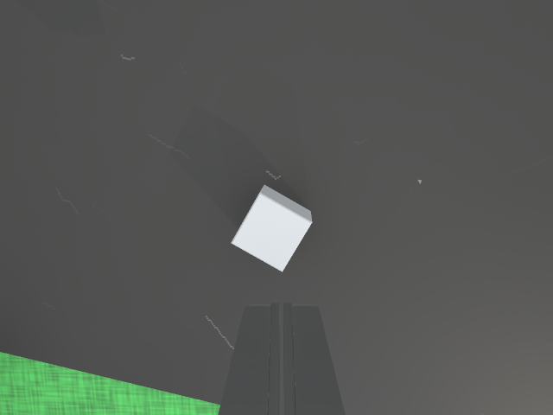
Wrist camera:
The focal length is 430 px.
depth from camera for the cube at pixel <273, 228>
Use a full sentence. The camera is separated from the cube at pixel <273, 228> by 5.7 in.
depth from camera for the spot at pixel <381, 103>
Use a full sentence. The camera is separated from the spot at pixel <381, 103> by 6.1 in.
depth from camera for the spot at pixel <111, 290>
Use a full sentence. The camera is separated from the spot at pixel <111, 290> by 6.8 in.
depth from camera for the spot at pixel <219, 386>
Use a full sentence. The camera is separated from the spot at pixel <219, 386> by 7.0 in.
